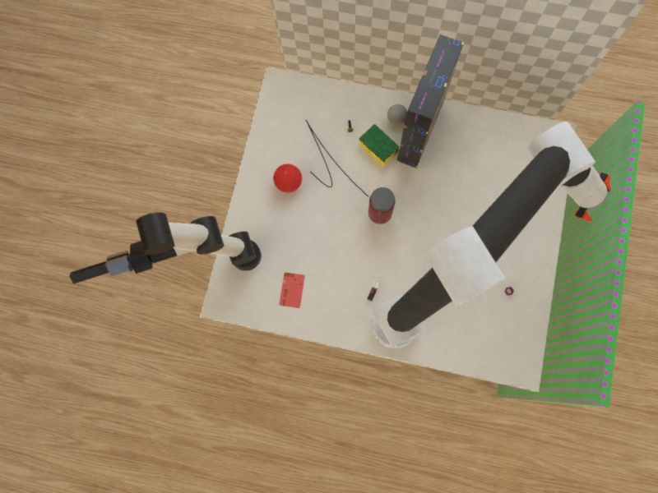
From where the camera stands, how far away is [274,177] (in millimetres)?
1546

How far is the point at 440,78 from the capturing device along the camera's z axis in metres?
1.32

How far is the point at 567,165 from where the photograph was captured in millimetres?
1129

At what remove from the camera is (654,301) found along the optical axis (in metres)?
2.27

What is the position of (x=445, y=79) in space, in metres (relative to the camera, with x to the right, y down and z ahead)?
(0.253, -0.363, 1.316)

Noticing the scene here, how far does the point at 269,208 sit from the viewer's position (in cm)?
158.2

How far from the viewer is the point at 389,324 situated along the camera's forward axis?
1.36m

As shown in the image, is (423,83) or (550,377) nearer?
(423,83)

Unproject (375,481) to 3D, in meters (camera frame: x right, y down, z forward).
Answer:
(0.166, 0.840, 2.161)

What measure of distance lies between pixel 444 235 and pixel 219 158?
121.0 centimetres

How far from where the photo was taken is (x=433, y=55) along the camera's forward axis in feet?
4.36

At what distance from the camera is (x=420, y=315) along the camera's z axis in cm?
116.8

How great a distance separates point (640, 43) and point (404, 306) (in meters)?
1.98

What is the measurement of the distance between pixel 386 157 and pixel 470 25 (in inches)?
15.34

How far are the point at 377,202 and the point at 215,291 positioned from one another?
46.6 centimetres

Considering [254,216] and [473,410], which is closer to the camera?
[254,216]
